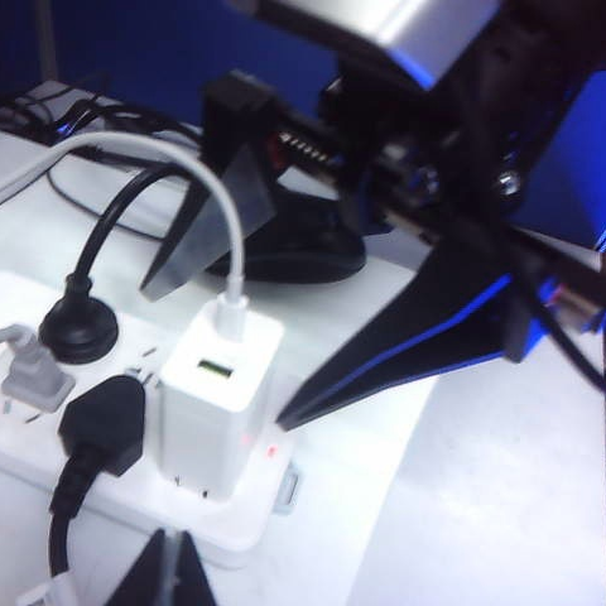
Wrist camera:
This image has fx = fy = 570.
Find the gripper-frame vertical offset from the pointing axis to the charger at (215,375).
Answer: 4.0 centimetres down.
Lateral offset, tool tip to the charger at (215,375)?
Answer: 0.4 centimetres to the right.
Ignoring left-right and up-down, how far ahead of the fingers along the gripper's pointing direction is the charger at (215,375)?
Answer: 9.9 centimetres.
